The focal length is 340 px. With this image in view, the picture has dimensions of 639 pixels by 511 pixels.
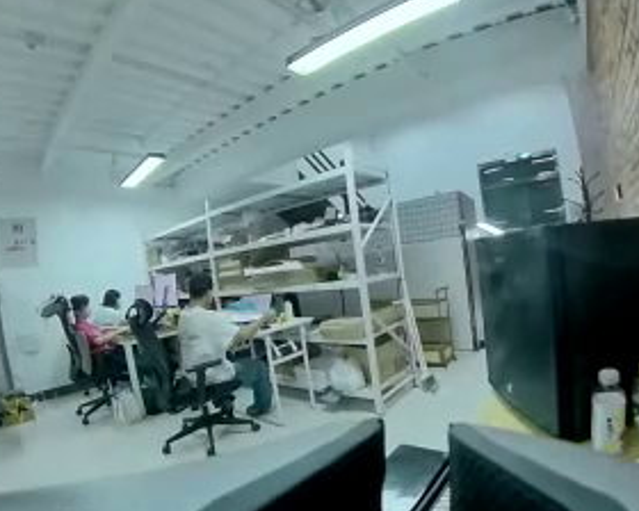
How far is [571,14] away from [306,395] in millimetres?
3783

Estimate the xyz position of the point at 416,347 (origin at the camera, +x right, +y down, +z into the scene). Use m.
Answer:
(0.793, 0.787, 2.750)

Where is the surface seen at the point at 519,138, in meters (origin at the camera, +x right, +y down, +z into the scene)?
(2.139, -1.323, 3.220)

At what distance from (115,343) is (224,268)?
1.315 m

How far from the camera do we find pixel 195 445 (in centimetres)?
244.7

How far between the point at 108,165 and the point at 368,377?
4.247 m

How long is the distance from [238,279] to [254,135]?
172.3 centimetres

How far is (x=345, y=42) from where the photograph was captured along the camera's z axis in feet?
6.227

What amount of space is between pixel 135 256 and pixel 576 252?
4.968 metres

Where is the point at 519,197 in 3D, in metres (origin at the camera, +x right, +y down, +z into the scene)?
(2.175, -0.659, 3.324)

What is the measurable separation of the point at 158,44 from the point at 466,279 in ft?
11.738

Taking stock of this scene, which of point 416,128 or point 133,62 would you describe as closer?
point 133,62

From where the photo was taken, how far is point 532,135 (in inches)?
123.09

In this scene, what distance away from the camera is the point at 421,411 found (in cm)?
236.4

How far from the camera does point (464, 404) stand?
2305mm

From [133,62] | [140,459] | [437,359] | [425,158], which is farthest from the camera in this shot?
[425,158]

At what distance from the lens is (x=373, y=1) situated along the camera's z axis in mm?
2077

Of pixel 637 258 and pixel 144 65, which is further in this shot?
pixel 144 65

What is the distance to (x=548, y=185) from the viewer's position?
310.5 cm

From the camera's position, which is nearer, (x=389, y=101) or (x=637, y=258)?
(x=637, y=258)

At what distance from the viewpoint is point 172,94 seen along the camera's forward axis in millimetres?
3219

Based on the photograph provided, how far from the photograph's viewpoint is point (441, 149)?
12.354 feet

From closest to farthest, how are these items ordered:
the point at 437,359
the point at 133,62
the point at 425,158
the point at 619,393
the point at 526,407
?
the point at 619,393
the point at 526,407
the point at 133,62
the point at 437,359
the point at 425,158
